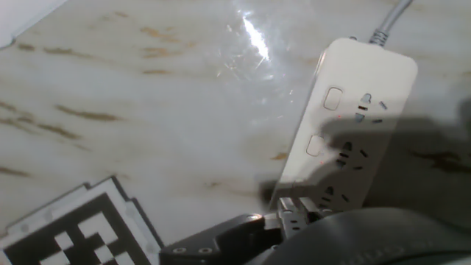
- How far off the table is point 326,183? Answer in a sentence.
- Its height is 1 in.
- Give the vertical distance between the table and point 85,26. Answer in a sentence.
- It's 0 in up.
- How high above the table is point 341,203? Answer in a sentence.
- It's 1 in up.
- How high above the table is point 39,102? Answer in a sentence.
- It's 0 in up.
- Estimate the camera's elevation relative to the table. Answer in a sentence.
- It's 12 in up.
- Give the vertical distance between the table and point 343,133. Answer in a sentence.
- It's 1 in up.
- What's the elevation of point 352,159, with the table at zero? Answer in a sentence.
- Its height is 1 in.
